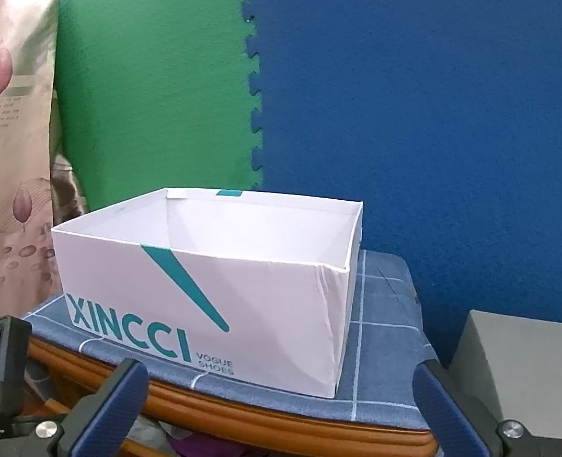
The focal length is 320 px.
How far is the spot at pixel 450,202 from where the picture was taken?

511 millimetres

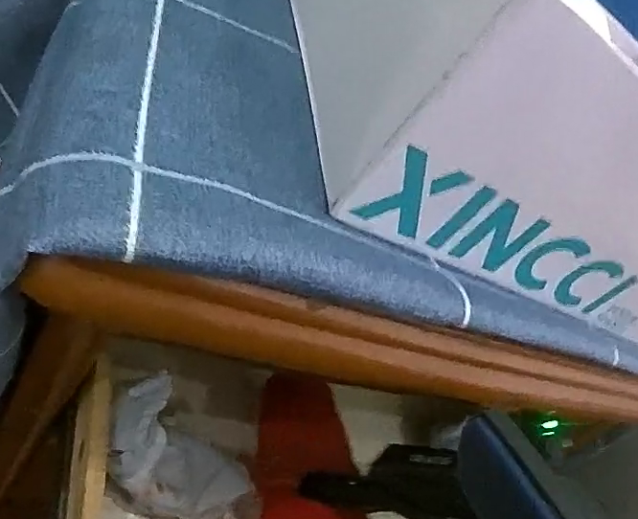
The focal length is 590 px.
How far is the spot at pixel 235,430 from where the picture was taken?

402 millimetres

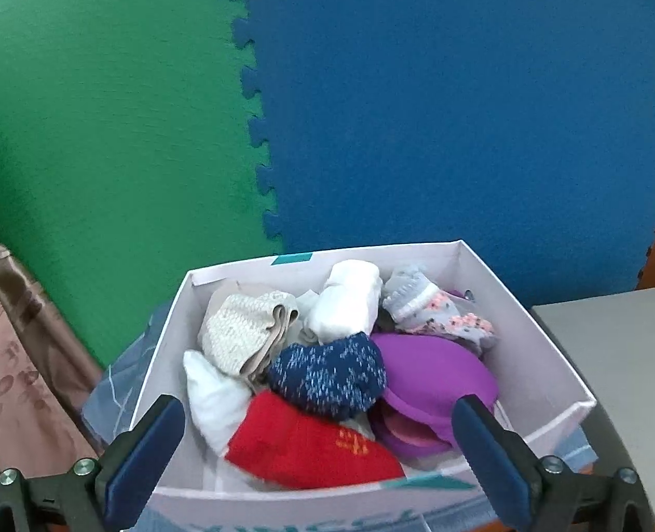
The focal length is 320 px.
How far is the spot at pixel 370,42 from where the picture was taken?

339 millimetres

